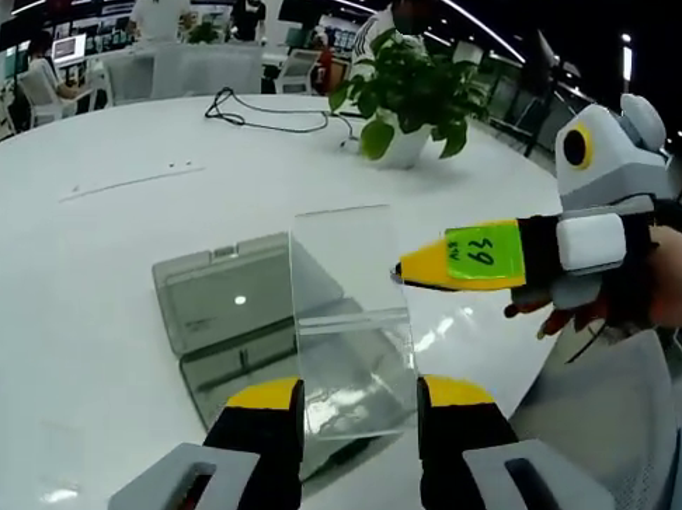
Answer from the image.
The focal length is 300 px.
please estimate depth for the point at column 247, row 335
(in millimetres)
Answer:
218
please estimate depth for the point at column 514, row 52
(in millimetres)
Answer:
3541
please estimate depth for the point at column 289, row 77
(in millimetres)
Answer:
2460
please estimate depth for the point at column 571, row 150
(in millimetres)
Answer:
133
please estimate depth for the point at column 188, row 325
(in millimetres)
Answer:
221
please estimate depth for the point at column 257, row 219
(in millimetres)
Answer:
396
